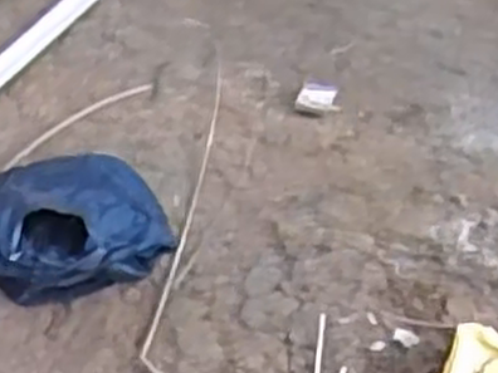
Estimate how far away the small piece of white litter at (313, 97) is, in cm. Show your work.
Edge pixels: (294, 108), (338, 108)
Real span ≈ 4.8 cm
Apparent span = 338 − 294 = 44 px
Focal length ≈ 1010 px
Distance = focal length × real span ÷ apparent span = 1010 × 4.8 ÷ 44 = 110.2 cm
